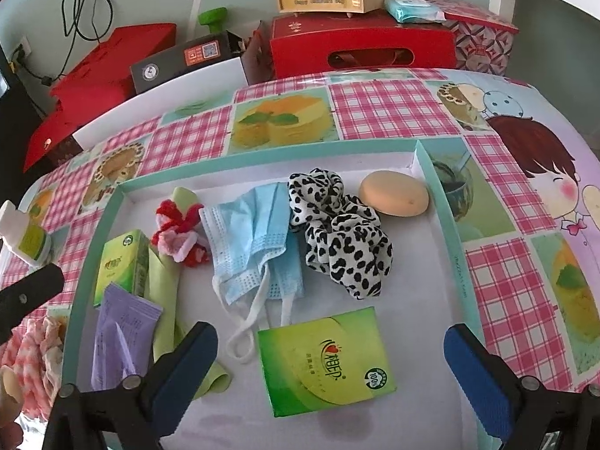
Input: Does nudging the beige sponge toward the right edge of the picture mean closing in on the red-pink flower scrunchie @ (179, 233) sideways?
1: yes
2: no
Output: 2
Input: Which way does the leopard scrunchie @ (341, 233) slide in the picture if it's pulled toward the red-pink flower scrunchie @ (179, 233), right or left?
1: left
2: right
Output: 1
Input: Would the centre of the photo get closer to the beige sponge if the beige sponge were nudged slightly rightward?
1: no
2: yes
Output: 1
